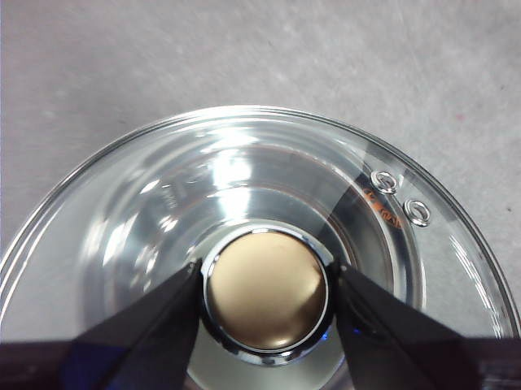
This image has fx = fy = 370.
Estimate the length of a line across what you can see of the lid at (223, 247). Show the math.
Physical size ≈ 22.1 cm
Edge pixels: (10, 247), (488, 247)
Size in pixels = 488 - 10 = 478 px
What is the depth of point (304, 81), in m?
0.50
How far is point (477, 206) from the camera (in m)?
0.45
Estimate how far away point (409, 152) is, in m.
0.47
